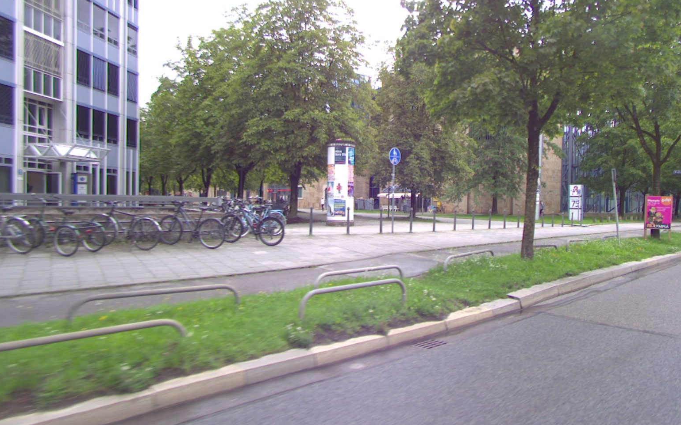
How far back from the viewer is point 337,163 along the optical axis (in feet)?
71.1

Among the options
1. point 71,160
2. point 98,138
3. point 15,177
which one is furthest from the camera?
point 98,138

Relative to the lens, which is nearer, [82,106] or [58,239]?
[58,239]

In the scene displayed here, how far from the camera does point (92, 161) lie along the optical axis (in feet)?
89.6

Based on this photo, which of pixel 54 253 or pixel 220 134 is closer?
pixel 54 253

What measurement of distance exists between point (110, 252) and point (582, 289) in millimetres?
9558

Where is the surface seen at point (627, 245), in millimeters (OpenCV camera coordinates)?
(8593, 944, 12809)

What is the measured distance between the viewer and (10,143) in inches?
878

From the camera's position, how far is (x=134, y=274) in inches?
293

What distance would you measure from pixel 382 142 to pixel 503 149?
14390mm

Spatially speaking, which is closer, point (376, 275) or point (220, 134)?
point (376, 275)

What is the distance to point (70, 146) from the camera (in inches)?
884

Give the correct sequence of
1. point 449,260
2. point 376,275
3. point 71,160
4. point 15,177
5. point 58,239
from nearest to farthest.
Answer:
point 376,275 → point 449,260 → point 58,239 → point 15,177 → point 71,160

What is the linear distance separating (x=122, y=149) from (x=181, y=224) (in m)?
22.3

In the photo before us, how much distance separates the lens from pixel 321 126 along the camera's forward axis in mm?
23019

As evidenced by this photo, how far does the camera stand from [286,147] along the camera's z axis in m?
22.9

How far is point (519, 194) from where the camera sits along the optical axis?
4823cm

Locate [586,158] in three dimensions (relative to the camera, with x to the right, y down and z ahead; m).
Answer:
(23.06, -4.85, 40.03)

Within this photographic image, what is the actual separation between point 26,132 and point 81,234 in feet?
64.9

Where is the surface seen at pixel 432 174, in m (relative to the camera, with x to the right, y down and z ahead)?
(6.64, -2.63, 31.25)

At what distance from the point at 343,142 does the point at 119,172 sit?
1688cm

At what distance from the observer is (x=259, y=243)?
11.9 meters

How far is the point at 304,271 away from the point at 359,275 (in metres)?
1.55
